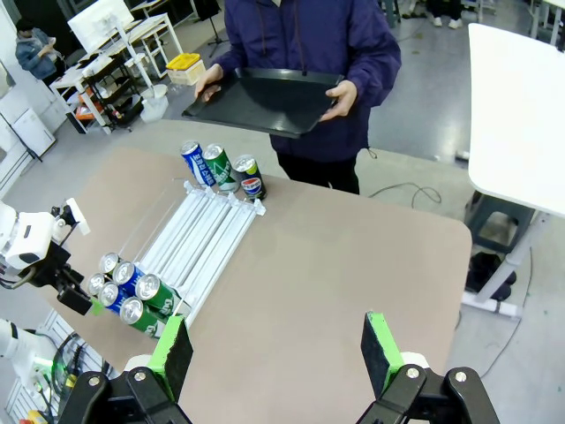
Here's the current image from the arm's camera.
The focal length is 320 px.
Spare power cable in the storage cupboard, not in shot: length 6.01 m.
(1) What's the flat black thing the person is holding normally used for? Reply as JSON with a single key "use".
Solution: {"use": "carrying or holding items"}
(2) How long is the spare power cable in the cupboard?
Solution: The spare power cable is 6.01 m long.
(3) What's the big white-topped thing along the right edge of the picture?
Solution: a white table
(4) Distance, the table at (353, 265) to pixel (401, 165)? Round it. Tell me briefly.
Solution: About 57 inches.
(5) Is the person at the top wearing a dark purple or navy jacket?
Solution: Yes, the person's jacket is a dark purplish navy.
